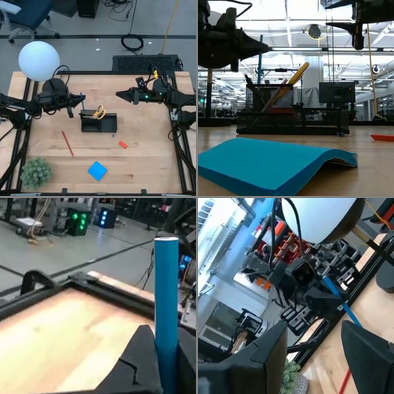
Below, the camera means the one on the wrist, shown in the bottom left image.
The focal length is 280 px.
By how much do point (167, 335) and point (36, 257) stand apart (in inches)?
140.60

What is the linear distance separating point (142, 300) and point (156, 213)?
4.72 metres

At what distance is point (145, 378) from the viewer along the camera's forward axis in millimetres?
66

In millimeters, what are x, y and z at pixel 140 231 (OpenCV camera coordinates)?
(824, -1233, 5267)

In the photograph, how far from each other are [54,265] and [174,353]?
11.241ft

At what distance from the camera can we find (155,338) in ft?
0.30

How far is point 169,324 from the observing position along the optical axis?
0.282ft

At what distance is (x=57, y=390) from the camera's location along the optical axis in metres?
0.38

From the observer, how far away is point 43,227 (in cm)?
452.5

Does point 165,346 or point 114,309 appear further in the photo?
point 114,309

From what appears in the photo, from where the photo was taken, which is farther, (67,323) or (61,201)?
(61,201)

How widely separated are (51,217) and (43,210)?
6.29 inches

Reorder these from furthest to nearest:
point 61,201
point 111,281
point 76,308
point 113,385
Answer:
point 61,201
point 111,281
point 76,308
point 113,385

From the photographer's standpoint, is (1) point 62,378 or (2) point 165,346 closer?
(2) point 165,346

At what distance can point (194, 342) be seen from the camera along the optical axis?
0.09 metres

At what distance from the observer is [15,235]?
166.11 inches

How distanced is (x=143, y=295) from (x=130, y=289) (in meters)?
0.04

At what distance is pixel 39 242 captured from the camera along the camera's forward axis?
13.873 feet

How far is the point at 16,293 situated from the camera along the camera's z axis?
2.56m

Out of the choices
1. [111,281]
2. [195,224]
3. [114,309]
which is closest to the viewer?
[195,224]

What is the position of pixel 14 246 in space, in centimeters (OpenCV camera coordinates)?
(-105.5, -63.8, 376.2)

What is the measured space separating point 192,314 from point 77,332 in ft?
1.00

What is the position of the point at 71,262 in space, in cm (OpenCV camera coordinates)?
(-32.5, -43.2, 370.6)
